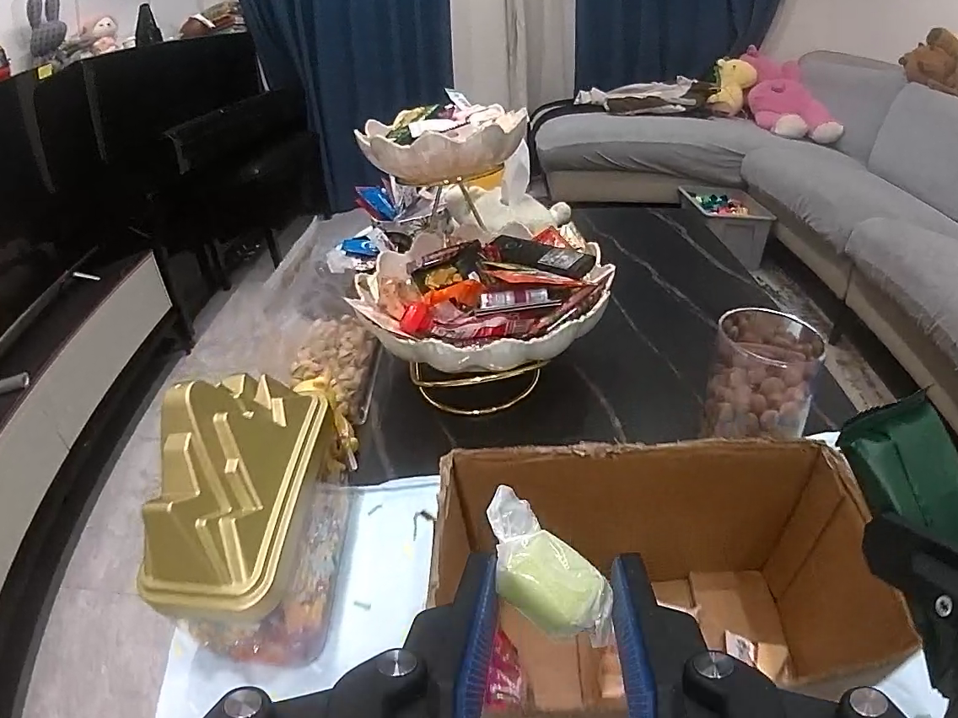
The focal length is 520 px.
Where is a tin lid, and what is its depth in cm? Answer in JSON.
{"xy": [231, 503], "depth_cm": 28.7}
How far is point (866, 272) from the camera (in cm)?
106.5
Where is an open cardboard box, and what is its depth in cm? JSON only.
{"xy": [738, 528], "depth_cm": 34.1}
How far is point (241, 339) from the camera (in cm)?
144.7
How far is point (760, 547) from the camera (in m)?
0.36
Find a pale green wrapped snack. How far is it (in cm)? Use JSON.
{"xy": [551, 595], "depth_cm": 10.8}
